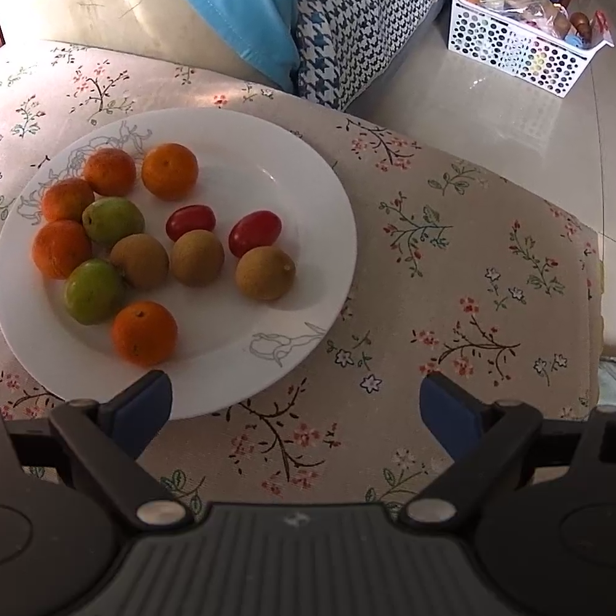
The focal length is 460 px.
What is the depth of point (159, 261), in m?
0.221
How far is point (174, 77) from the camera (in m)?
0.324
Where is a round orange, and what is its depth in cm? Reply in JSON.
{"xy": [146, 330], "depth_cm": 19.5}
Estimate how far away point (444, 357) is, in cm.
22.5
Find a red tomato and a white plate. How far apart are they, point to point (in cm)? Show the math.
Red tomato: at (255, 230), depth ≈ 23.4 cm
White plate: at (238, 344), depth ≈ 21.4 cm
Gap across the image ≈ 5.6 cm
Depth gap = 23.4 − 21.4 = 2.0 cm
Distance = √(gap across the image² + depth gap²) = √(5.6² + 2.0²) = 5.9 cm
